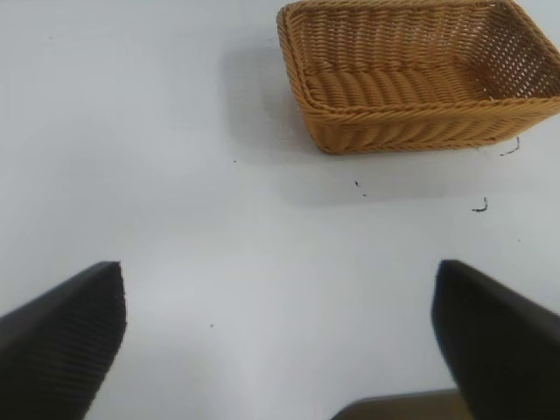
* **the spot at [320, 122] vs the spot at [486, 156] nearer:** the spot at [320, 122]
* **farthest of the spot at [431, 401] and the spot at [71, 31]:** the spot at [71, 31]
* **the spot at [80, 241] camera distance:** 0.33 metres
